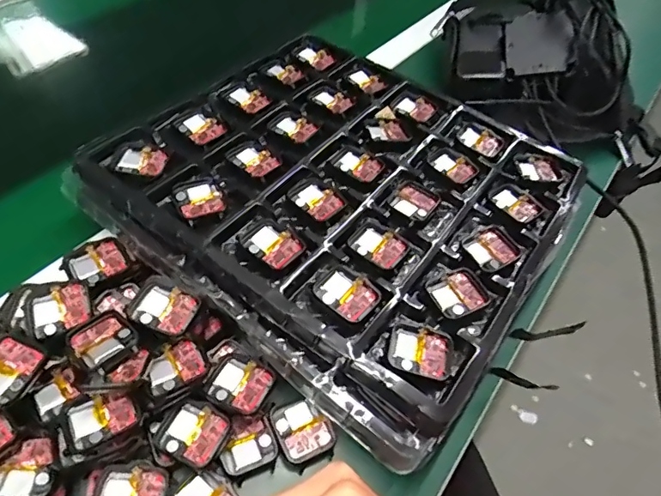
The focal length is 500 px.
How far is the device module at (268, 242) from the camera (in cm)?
36.9
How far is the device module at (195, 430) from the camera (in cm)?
32.2
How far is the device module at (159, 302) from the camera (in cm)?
34.4
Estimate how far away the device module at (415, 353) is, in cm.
33.3
